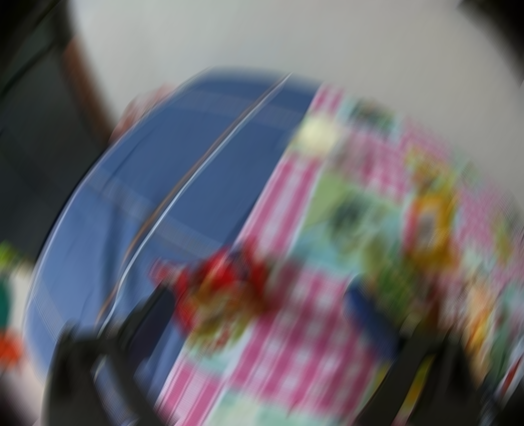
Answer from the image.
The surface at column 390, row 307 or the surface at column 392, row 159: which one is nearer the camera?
The surface at column 390, row 307
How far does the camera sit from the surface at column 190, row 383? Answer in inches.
4.9 inches
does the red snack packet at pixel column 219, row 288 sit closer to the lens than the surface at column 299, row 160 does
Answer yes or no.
Yes
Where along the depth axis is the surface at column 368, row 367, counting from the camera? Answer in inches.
5.0 inches
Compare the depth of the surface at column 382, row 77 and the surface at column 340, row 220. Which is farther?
The surface at column 382, row 77
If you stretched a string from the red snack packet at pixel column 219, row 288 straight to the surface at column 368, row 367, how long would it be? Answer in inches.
6.0 inches
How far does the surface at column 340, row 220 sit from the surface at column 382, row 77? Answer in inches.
11.9 inches
